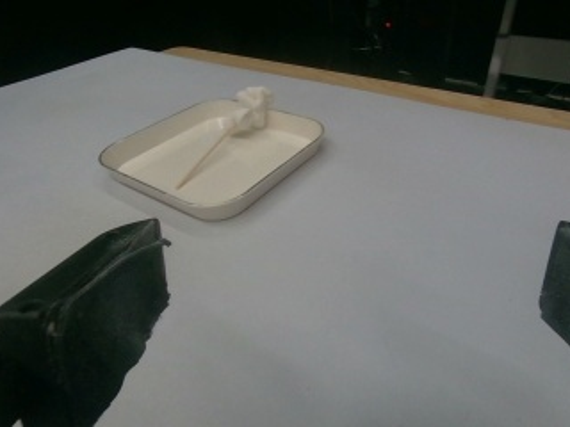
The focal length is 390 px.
The distance separating the thin wooden skewer at pixel 203,159 and point 291,32 is roughly 150.0 centimeters.
Of point 460,82 and the shallow cream tray at pixel 127,152, the more distant from the viewpoint is point 460,82.
The thin wooden skewer at pixel 203,159 has a depth from the camera of 33.7 centimeters.
Between point 138,96 and point 291,32, the one more in the foreground is point 138,96.
